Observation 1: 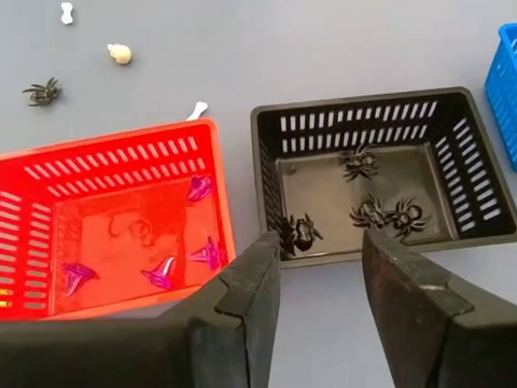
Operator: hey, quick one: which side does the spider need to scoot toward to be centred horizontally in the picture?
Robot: right
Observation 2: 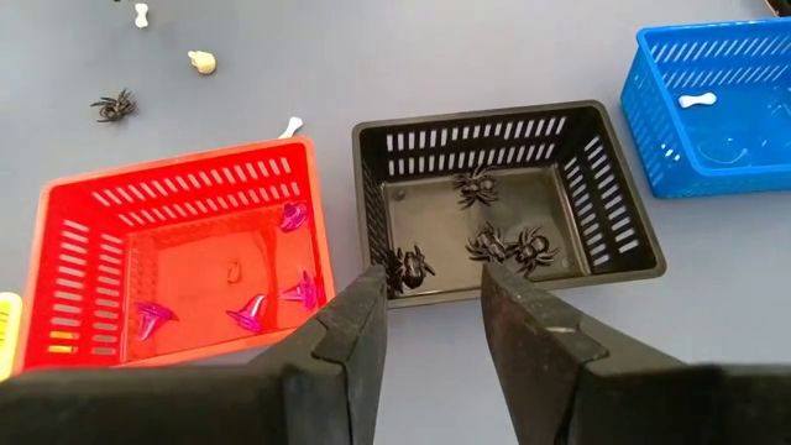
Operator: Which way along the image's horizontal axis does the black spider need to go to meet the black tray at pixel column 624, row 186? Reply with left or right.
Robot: right
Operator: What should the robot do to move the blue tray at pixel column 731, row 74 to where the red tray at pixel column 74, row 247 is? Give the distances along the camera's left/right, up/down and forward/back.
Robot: left: 43.6 centimetres / down: 12.5 centimetres / back: 6.8 centimetres
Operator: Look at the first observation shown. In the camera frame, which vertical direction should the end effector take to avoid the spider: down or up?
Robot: down
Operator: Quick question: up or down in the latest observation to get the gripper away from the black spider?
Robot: down
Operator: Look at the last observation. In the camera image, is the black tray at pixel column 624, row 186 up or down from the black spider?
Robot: down
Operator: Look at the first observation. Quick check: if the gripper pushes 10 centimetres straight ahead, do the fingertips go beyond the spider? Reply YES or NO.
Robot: NO
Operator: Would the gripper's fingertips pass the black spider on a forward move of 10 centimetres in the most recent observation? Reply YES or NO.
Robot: NO
